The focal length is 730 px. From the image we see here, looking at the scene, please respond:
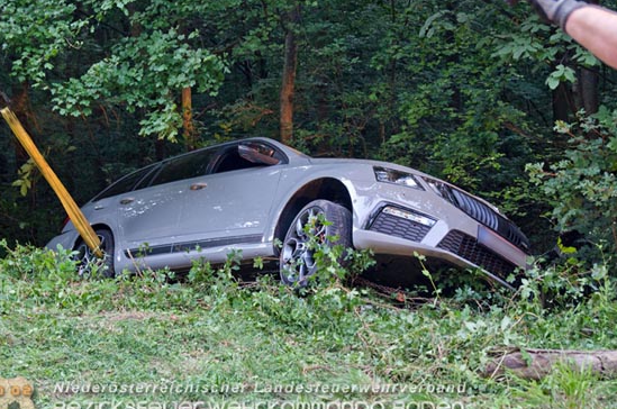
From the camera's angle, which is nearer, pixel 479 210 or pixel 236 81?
pixel 479 210

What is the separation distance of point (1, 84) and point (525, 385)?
10185 millimetres

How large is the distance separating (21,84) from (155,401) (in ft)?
30.9

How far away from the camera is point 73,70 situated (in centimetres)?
1145

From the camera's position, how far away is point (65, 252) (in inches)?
260

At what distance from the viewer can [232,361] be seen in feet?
12.9

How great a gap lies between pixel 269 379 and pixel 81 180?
34.7 ft

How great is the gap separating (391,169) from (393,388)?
9.07ft

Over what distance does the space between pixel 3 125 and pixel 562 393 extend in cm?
1169

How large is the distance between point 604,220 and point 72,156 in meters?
9.96

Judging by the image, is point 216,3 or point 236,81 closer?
point 216,3

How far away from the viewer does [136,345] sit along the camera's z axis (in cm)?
425

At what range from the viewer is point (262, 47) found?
945 centimetres

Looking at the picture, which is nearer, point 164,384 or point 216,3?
point 164,384

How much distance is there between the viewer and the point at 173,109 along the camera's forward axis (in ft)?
27.0

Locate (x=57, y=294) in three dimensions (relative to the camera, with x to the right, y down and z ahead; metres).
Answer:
(-1.92, 0.69, 5.56)

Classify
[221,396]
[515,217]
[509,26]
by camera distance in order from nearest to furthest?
1. [221,396]
2. [509,26]
3. [515,217]

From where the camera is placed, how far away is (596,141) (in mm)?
6168

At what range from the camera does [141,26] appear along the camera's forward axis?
1007cm

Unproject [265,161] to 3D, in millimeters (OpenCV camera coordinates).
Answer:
(-397, -402, 6781)

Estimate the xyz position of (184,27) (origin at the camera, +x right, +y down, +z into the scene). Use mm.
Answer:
(-1618, -2315, 9559)

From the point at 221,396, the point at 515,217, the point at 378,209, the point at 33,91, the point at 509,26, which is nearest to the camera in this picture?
the point at 221,396

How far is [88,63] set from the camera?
37.3ft
